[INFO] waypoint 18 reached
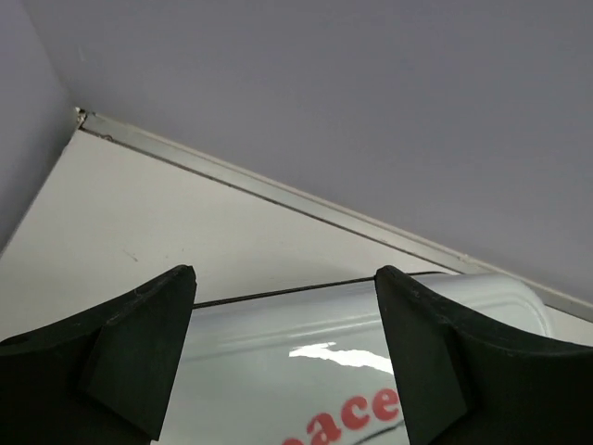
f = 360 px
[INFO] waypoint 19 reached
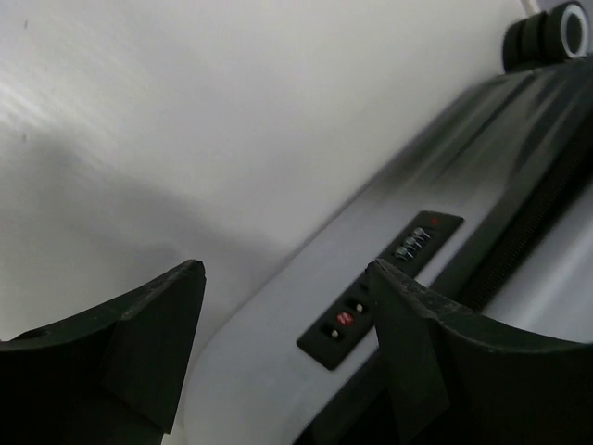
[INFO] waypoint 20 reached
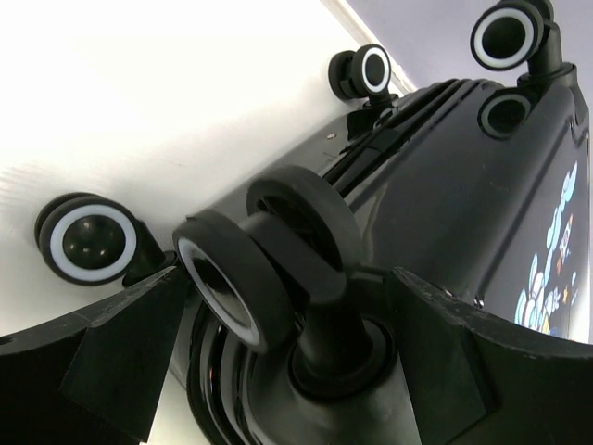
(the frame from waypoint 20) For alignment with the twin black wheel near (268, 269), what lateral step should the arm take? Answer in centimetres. That's 0.4 cm left.
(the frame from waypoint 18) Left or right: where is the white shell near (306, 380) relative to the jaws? right
